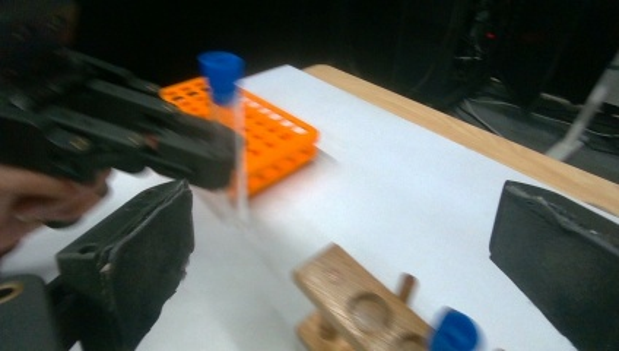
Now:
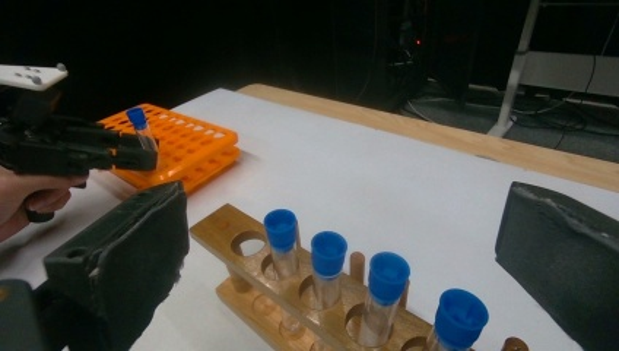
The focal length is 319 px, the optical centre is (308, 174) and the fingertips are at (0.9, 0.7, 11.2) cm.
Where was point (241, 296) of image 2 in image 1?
[325, 342]
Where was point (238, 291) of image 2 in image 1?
[323, 337]
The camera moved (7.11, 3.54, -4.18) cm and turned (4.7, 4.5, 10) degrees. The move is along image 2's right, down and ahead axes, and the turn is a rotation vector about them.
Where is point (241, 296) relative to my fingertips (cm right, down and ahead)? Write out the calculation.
In image 1: (325, 342)
Lens distortion: small
Without the rotation = (325, 342) rotated by (-4.7, -4.5, -10) degrees = (333, 372)
Parallax in x = 333 - 241 = 92 px
Pixels from centre = 333 - 308 = 25 px
Depth = (focal length * move right - pixels from centre * move ahead) / parallax = (319 * 7.11 - 25 * (-4.18)) / 92 = (2268.09 - (-104.5)) / 92 = 2372.59 / 92 = 25.8 cm
Right of the camera = (x - centre x) * depth / focal length = (241 - 308) * 25.8 / 319 = -5.4 cm
Down from the camera = (y - centre y) * depth / focal length = (296 - 174) * 25.8 / 319 = 9.9 cm
Offset = (right, down, depth) - fingertips = (-5.4, 9.9, 25.8) - (0.9, 0.7, 11.2) = (-6.3, 9.2, 14.6) cm
Is that point where the fingertips would close? no
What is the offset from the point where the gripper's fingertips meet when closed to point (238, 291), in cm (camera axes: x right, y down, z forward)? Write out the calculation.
In image 1: (323, 337)
Lens distortion: small
Without the rotation = (323, 337) rotated by (-4.7, -4.5, -10) degrees = (330, 367)
Parallax in x = 330 - 238 = 92 px
Pixels from centre = 330 - 308 = 22 px
Depth = (focal length * move right - pixels from centre * move ahead) / parallax = (319 * 7.11 - 22 * (-4.18)) / 92 = (2268.09 - (-91.96)) / 92 = 2360.05 / 92 = 25.7 cm
Right of the camera = (x - centre x) * depth / focal length = (238 - 308) * 25.7 / 319 = -5.6 cm
Down from the camera = (y - centre y) * depth / focal length = (291 - 174) * 25.7 / 319 = 9.4 cm
Offset = (right, down, depth) - fingertips = (-5.6, 9.4, 25.7) - (0.9, 0.7, 11.2) = (-6.5, 8.7, 14.5) cm
Is that point where the fingertips would close? no
